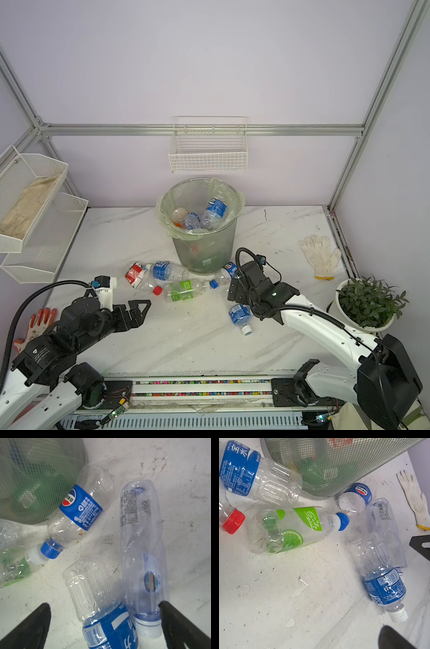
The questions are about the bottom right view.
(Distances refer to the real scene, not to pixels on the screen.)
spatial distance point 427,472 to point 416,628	59.4 cm.
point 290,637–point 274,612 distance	4.3 cm.
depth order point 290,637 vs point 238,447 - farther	Point 290,637.
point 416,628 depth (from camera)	49.5 cm.
